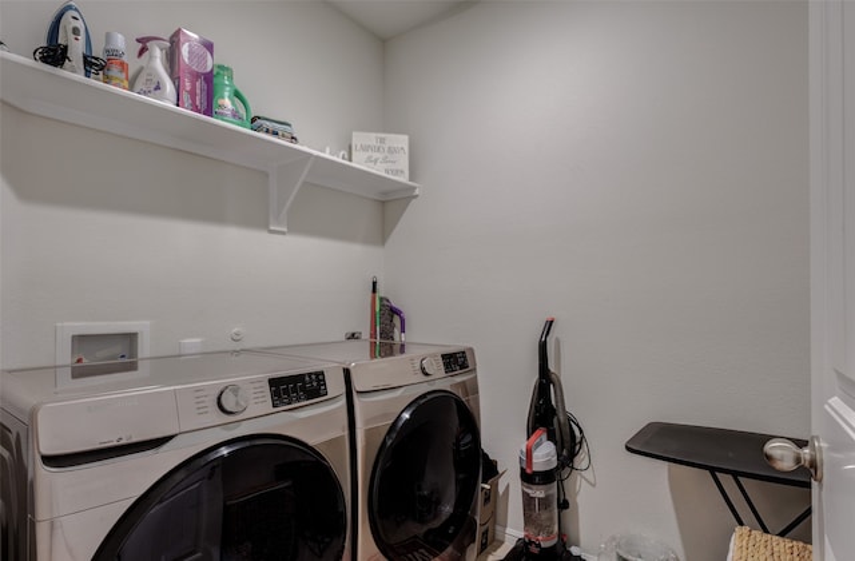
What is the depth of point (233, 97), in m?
1.632
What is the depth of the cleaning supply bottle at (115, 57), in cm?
131.9
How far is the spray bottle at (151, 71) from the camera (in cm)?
139.9
